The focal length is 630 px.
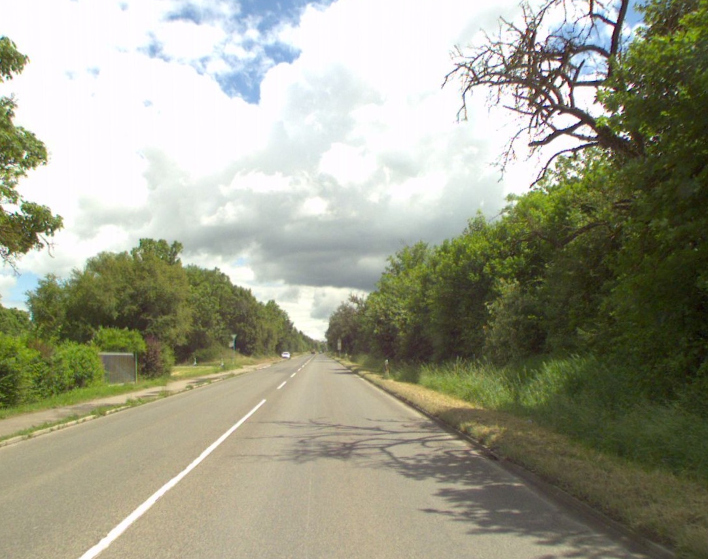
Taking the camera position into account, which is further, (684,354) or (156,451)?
(684,354)

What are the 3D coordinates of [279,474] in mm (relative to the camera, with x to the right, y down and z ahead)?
(-955, 2423, 7683)

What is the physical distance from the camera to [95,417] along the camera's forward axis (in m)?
16.4

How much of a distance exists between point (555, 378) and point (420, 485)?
8580 millimetres

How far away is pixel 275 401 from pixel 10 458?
9.92m

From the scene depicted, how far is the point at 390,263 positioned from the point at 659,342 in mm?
42736

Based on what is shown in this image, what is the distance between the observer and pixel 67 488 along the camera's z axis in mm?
7083

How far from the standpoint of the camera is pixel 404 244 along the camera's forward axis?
1839 inches

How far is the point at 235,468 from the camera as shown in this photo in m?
7.93

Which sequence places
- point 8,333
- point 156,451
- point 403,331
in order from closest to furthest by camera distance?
point 156,451, point 8,333, point 403,331

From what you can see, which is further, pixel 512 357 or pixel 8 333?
pixel 512 357

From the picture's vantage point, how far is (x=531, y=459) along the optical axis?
25.5ft

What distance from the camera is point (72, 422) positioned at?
1483 centimetres

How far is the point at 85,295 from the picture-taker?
3651 cm

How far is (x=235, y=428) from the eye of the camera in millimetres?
12392

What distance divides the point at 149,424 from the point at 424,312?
24792 mm

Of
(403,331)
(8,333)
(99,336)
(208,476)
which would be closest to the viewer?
(208,476)

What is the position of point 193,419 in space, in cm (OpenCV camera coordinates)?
(-390, 333, 1474)

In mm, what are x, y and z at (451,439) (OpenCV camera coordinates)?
(1621, 2719, 10739)

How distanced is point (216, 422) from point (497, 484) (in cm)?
820

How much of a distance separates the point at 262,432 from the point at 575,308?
11.7 metres

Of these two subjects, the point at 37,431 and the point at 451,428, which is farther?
the point at 37,431

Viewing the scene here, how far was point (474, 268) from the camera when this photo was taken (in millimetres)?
28991
